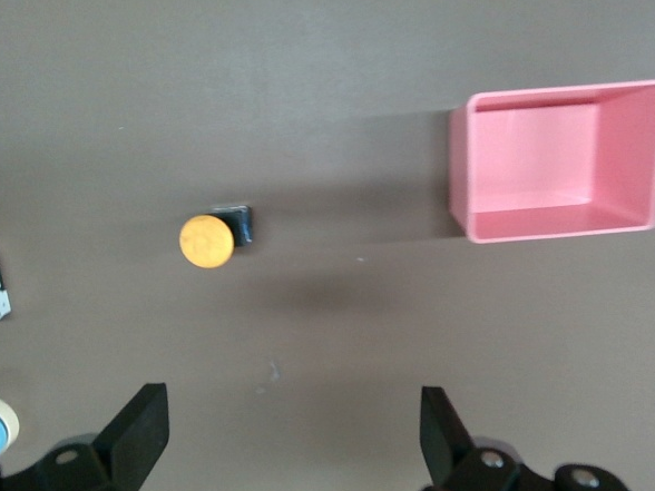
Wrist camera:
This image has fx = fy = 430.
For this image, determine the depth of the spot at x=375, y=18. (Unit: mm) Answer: approximately 348mm
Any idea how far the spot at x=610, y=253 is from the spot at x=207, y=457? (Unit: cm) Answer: approximately 44.9cm
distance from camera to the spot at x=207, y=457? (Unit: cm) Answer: approximately 44.8cm
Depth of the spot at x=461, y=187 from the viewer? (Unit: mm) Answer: approximately 340mm
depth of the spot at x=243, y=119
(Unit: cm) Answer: approximately 36.4cm
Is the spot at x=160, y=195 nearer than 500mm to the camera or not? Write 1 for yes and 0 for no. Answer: 1
